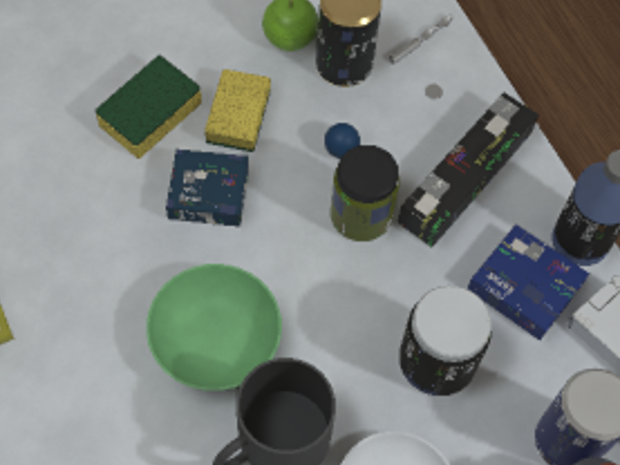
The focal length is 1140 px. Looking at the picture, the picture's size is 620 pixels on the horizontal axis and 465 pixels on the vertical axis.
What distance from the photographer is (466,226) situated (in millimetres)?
1231

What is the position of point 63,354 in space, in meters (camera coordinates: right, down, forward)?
(-0.252, 0.125, 1.150)

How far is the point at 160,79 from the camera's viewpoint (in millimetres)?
1262

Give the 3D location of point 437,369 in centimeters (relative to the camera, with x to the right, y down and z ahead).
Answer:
(11.9, 12.9, 107.5)

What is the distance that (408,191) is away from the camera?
1.248m

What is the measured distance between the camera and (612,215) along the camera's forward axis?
43.80 inches

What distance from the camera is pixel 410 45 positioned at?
4.333 ft

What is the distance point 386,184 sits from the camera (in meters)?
1.135

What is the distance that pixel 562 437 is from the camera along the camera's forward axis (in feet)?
3.429

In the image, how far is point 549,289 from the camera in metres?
1.170

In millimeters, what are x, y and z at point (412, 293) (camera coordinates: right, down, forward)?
(107, 64, 1194)

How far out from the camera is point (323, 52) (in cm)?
126.3
